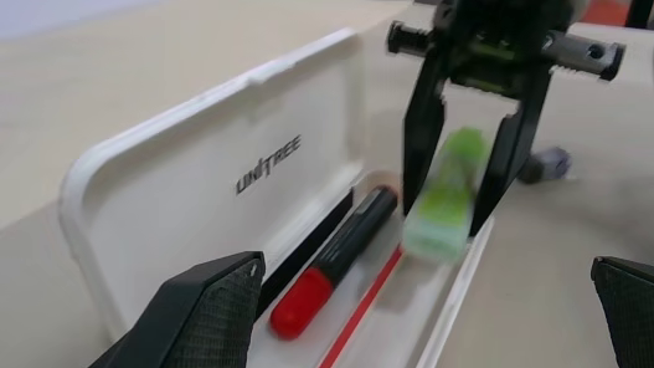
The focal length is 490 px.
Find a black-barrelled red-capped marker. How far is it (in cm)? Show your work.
Pixel: (329, 265)
Endpoints: (320, 251), (346, 272)
Size in the image = √((346 - 320)² + (272 - 251)²) = 33 px
Physical size ≈ 1.7 cm
Depth = focal length × physical size / size in the image = 490 × 1.7 / 33 = 25.2 cm
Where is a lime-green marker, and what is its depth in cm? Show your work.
Pixel: (446, 197)
Endpoints: (423, 187), (473, 199)
Size in the image = √((473 - 423)² + (199 - 187)²) = 51 px
Physical size ≈ 2.4 cm
Depth = focal length × physical size / size in the image = 490 × 2.4 / 51 = 23.1 cm
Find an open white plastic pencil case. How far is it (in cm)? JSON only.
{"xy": [188, 202], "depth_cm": 18.2}
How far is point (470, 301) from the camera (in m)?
0.24
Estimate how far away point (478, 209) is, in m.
0.22
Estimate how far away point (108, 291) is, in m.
0.15
